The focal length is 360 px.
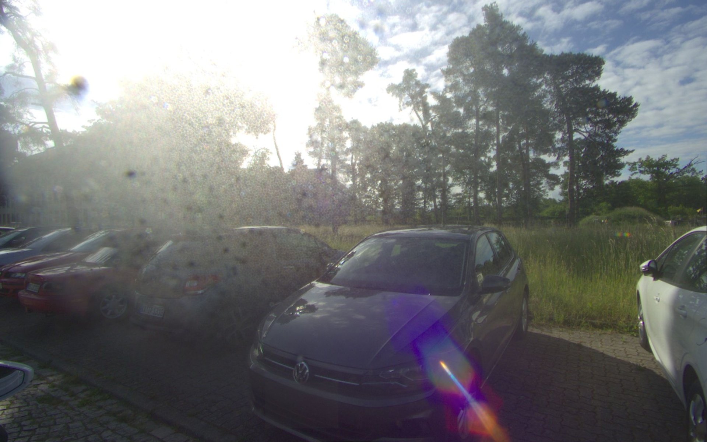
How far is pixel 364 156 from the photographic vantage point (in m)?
58.6

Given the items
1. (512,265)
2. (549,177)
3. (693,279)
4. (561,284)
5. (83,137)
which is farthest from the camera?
(549,177)

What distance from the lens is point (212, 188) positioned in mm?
18888

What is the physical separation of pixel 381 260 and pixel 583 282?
14.9ft

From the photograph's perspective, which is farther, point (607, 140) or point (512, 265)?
point (607, 140)

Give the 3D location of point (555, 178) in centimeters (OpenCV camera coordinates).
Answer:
(2579, -601, 4630)

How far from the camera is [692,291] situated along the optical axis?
2599 mm

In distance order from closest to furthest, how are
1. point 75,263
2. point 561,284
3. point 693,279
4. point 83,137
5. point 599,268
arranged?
point 693,279 < point 75,263 < point 561,284 < point 599,268 < point 83,137

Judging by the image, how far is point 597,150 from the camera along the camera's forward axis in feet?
126

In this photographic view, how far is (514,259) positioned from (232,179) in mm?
16066

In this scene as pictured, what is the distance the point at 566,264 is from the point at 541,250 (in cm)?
163

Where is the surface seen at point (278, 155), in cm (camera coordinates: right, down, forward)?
(-949, -878, 4570)

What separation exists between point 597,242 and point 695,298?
7.30 metres

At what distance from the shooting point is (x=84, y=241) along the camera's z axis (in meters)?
8.47

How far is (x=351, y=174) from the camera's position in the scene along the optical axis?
59.2 meters

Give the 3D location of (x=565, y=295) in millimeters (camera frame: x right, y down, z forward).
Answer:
(3393, 1043, 5802)

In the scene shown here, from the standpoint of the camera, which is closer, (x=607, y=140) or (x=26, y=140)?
(x=26, y=140)

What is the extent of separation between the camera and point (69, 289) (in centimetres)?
526

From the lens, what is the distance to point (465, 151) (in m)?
54.8

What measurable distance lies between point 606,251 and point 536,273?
2.09 m

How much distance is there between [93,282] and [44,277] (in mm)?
619

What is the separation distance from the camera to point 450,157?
54.6 meters

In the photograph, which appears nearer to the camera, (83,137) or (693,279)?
(693,279)
